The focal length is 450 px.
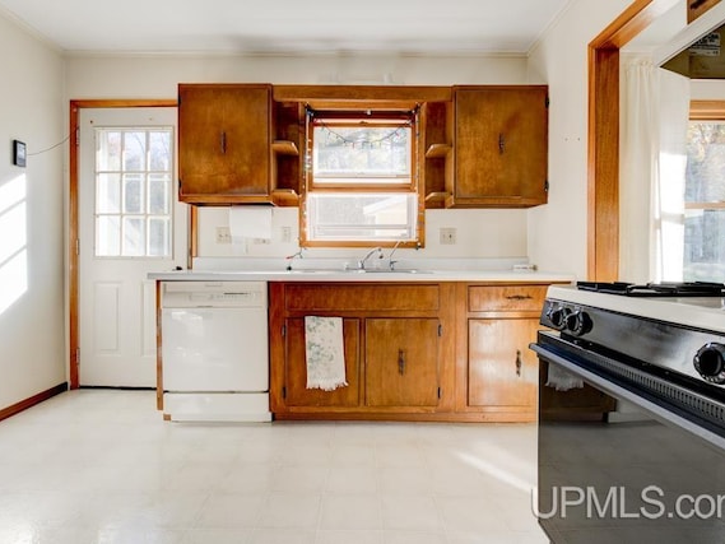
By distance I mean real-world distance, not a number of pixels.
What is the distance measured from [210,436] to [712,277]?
3.46 metres

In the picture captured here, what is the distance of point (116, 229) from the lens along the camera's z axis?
3.34 metres

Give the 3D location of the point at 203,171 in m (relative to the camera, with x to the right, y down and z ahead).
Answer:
(-1.03, -0.65, 2.87)

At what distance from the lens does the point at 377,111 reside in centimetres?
326

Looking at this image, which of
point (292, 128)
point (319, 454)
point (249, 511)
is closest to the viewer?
point (249, 511)

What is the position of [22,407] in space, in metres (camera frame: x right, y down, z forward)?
(-2.22, 0.88, 2.88)

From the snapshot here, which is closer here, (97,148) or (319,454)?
(319,454)

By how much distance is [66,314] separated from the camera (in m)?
3.31

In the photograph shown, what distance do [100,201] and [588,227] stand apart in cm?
332

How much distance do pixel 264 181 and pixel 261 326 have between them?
941 millimetres

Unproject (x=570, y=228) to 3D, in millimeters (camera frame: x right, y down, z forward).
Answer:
(1215, -254, 2643)

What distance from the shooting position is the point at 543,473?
132 centimetres

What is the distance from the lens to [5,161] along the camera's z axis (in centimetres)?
275

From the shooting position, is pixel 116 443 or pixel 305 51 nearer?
pixel 116 443

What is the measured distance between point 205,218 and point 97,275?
0.93 meters

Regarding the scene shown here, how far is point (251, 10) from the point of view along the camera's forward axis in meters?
2.73

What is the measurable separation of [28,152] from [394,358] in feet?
9.06

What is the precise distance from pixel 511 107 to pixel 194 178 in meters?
2.09

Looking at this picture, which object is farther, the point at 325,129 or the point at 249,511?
the point at 325,129

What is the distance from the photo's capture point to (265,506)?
180cm

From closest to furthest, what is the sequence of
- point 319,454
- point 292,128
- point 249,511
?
point 249,511 < point 319,454 < point 292,128

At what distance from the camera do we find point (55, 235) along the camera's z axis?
3.23 meters

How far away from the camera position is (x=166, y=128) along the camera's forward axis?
332 centimetres
